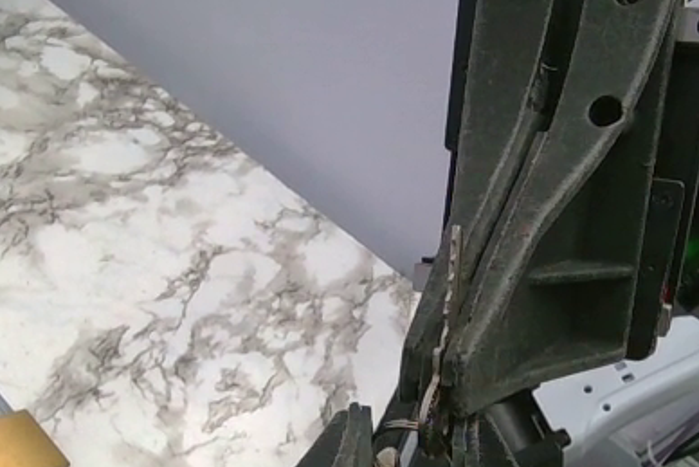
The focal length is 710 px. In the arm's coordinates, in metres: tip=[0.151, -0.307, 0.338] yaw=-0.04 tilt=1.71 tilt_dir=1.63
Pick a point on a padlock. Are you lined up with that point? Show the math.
Padlock: at (4, 457)
Where the gripper would land if lowered vertically: (417, 429)
Gap right in the image ~ -0.090 m
Gap up in the image ~ 0.159 m, ignoring height (the point only appears below the landing spot because of the viewpoint)
Image right, in the arm's axes = (cos(yaw), sin(yaw)) = (cos(-0.04), sin(-0.04)) = (0.999, -0.040)
Image up, in the arm's axes = (-sin(yaw), cos(yaw)) = (0.040, 0.999)
Move = gap right * image right + gap up * image up = -0.090 * (0.999, -0.040) + 0.159 * (0.040, 0.999) = (-0.084, 0.162) m
Target = tip + move = (0.151, -0.307) + (-0.084, 0.162) = (0.067, -0.145) m
Length of the move = sqrt((-0.084)**2 + 0.162**2) = 0.182 m
Lined up (within 0.02 m)? 0.182 >= 0.02, so no
